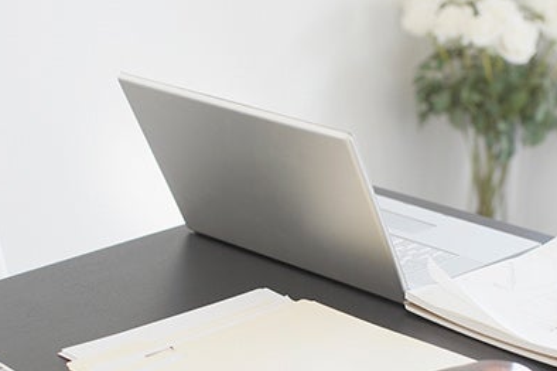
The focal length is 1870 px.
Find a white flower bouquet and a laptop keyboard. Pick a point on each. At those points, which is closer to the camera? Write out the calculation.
White flower bouquet: at (498, 70), depth ≈ 372.0 cm
Laptop keyboard: at (417, 254), depth ≈ 222.2 cm
Comparison: 222.2 < 372.0
Closer: laptop keyboard
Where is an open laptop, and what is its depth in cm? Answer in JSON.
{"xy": [300, 193], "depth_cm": 208.1}
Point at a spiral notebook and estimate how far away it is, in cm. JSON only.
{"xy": [547, 299], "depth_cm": 206.9}
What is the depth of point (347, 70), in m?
3.768
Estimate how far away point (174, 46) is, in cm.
335.2
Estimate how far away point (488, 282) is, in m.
2.107
